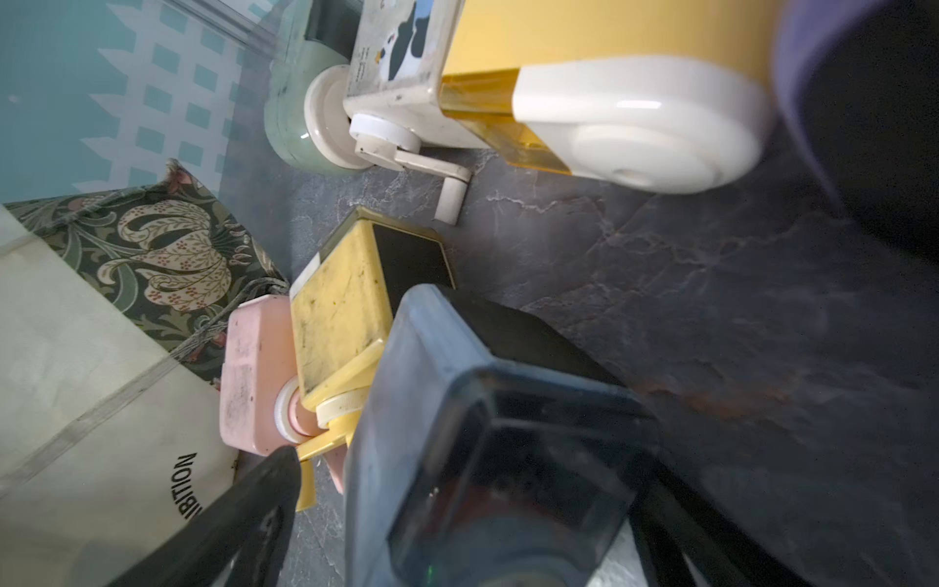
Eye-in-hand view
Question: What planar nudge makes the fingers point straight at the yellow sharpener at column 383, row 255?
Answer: left 3 centimeters and up 4 centimeters

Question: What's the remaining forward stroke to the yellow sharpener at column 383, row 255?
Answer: 6 centimeters

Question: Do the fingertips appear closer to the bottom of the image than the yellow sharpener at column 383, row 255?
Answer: yes

